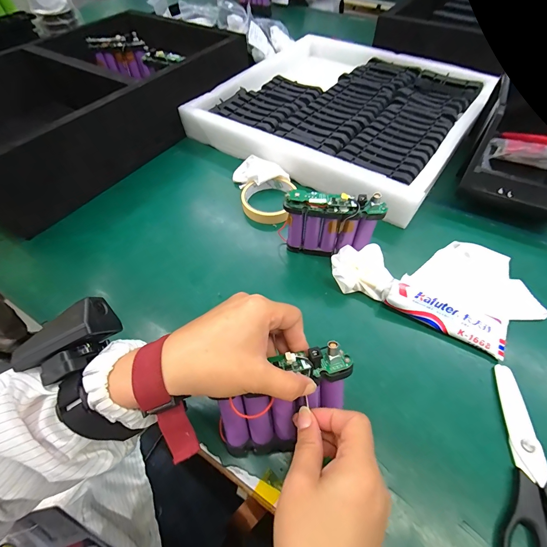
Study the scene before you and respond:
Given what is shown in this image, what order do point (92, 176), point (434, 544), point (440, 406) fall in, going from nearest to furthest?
point (434, 544)
point (440, 406)
point (92, 176)

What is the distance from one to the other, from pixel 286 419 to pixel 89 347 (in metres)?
0.163

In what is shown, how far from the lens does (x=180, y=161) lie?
1.770 ft

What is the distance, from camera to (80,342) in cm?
20.4

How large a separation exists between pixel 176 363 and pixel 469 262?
38.7 cm

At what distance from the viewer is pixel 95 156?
47.0 centimetres

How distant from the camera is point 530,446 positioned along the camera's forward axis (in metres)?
0.266

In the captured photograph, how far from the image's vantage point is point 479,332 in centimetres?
32.2

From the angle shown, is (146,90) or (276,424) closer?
(276,424)

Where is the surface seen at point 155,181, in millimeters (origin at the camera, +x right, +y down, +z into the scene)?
(-204, -159, 511)

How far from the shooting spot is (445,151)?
0.449m

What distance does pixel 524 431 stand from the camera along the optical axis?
10.78 inches

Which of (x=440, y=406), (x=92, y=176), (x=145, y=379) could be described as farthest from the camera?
(x=92, y=176)

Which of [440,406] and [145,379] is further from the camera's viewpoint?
[440,406]

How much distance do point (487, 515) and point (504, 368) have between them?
0.453ft

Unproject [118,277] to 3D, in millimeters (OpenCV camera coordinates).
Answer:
(-213, 6, 404)

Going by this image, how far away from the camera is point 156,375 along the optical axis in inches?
7.38

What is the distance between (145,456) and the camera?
1.390 feet

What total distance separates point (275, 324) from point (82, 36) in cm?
79.6

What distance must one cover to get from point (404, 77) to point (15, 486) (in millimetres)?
820

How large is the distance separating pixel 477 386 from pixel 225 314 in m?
0.276

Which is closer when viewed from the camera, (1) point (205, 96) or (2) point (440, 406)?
(2) point (440, 406)

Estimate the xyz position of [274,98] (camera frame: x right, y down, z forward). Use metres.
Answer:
(0.001, -0.348, 0.587)
